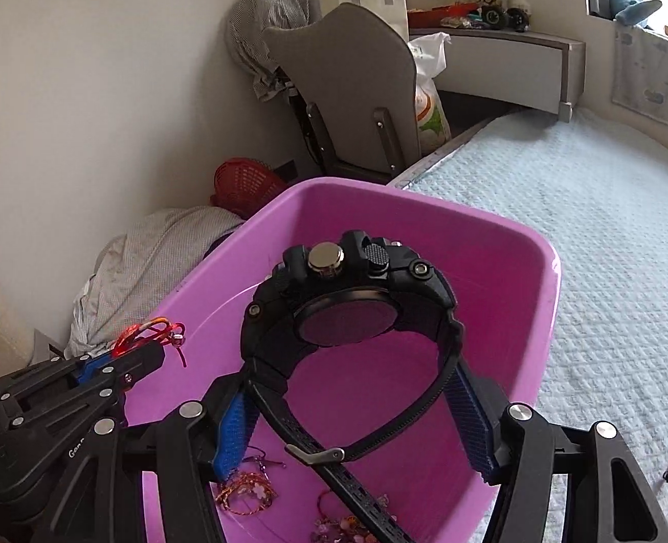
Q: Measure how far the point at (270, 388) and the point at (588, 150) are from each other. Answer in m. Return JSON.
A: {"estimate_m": 0.885}
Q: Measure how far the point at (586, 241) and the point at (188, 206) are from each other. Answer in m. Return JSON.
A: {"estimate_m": 1.200}
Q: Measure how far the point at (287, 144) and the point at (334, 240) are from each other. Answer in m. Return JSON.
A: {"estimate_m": 1.070}
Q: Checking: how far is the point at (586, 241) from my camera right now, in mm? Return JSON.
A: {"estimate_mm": 389}
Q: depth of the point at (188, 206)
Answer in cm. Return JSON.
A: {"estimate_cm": 108.4}
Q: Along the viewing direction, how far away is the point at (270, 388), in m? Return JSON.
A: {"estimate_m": 0.101}
